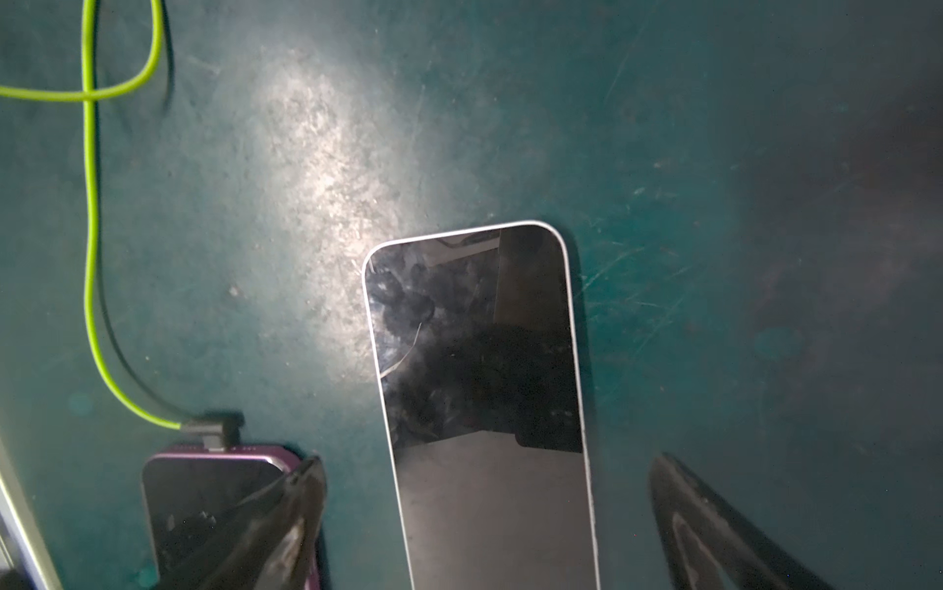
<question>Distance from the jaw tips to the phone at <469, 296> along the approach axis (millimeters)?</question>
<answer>48</answer>
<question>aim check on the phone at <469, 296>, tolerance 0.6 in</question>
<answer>no</answer>
